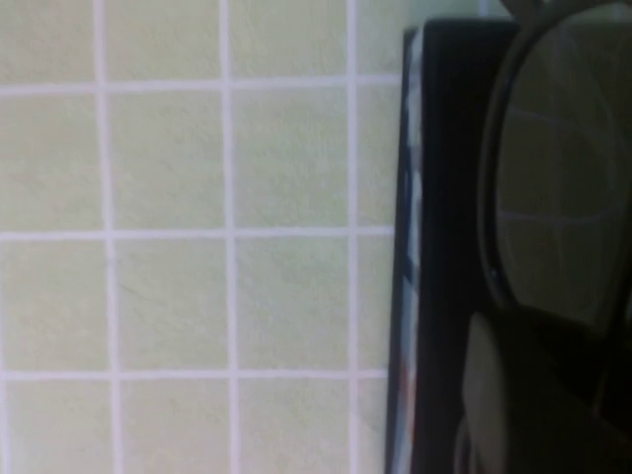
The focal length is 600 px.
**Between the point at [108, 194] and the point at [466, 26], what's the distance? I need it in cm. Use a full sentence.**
Going straight from the point at [108, 194] to the point at [466, 26] covers 11.7 centimetres.

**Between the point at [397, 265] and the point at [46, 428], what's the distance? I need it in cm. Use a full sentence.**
Going straight from the point at [397, 265] to the point at [46, 428] covers 12.7 centimetres.

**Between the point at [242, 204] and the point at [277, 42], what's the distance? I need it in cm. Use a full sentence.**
Going straight from the point at [242, 204] to the point at [277, 42] covers 5.0 centimetres.

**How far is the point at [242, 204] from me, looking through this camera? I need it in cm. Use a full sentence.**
The distance between the lens and the point at [242, 204] is 18.7 centimetres.

